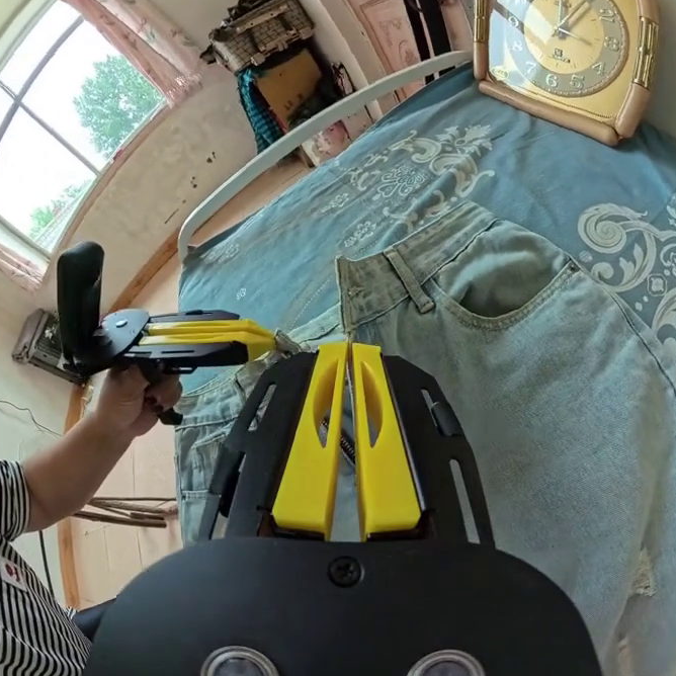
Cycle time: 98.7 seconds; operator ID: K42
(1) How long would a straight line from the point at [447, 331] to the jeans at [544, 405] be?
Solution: Straight line: 11 cm.
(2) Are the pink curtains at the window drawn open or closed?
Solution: Drawn open
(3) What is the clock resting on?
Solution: The clock is on the bed with the blue patterned cover.
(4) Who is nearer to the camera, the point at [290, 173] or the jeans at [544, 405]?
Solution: The jeans at [544, 405] is closer to the camera.
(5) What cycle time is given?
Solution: 98.7 seconds
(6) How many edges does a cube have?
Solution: A cube has twelve edges.
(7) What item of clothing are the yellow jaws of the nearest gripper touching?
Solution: A pair of light blue jeans
